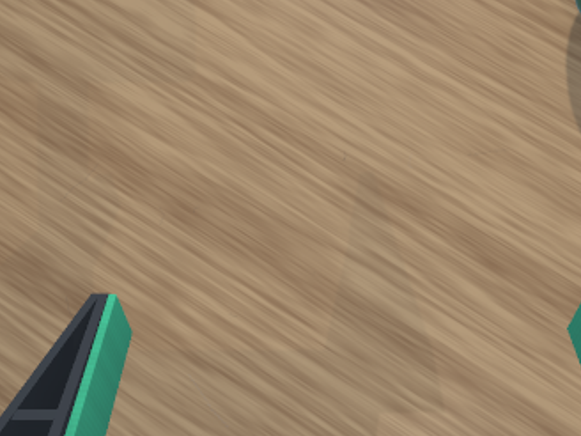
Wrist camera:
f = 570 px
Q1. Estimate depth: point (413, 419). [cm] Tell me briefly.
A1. Seen from the camera, point (413, 419) lies at a depth of 25.7 cm.

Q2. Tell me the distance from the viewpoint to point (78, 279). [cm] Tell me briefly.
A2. Measured from the camera, point (78, 279) is 28.0 cm away.

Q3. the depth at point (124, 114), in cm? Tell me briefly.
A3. The distance from the camera to point (124, 114) is 29.4 cm.

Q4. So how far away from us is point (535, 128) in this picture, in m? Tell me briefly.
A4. Point (535, 128) has a depth from the camera of 0.279 m.

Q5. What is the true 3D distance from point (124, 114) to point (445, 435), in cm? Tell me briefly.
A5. The estimated distance from point (445, 435) to point (124, 114) is 22.0 cm.

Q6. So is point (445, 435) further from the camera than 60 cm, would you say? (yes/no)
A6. No

